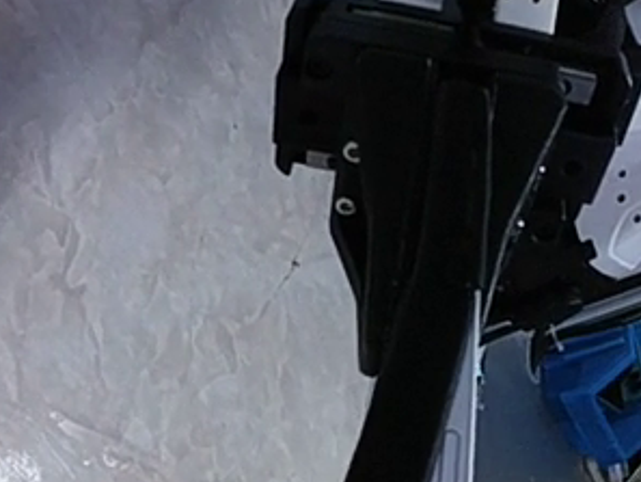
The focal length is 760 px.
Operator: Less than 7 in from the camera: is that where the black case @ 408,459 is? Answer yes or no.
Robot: yes
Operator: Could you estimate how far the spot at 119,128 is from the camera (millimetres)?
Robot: 343 mm
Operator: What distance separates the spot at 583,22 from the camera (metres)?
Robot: 0.253 m
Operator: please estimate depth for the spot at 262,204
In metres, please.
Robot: 0.437 m
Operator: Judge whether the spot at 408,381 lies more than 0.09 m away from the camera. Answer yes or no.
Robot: yes
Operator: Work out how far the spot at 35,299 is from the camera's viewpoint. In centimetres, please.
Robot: 26.7 cm
